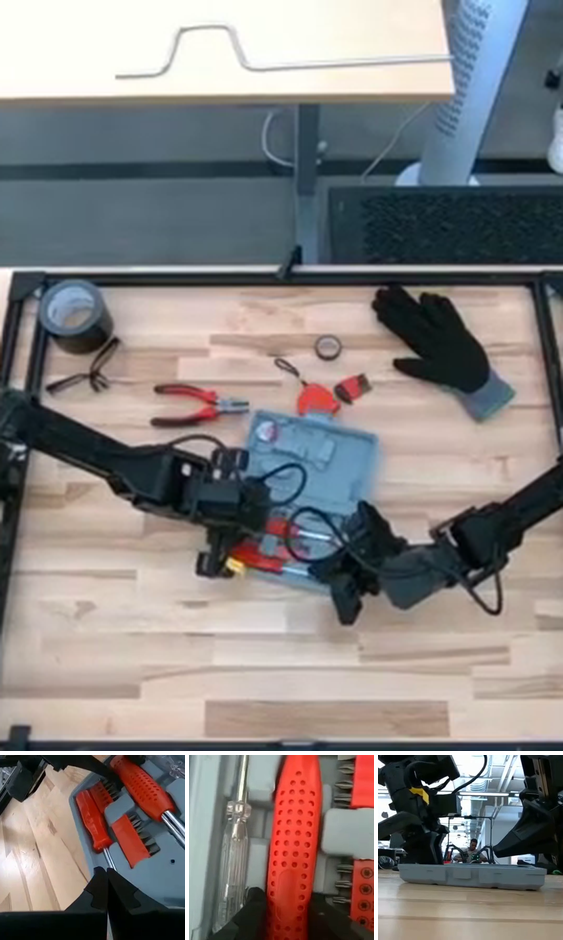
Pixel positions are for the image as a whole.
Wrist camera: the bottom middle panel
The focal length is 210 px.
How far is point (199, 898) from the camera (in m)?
0.095
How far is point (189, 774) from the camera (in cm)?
9.6
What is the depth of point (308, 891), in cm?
9.2
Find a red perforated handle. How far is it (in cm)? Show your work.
Pixel: (289, 847)
Opposite edges: (268, 859), (315, 863)
Apparent span = √((315 − 268)² + (863 − 859)²) = 47 px
Real span ≈ 2.1 cm
Distance = focal length × real span ÷ apparent span = 210 × 2.1 ÷ 47 = 9.4 cm
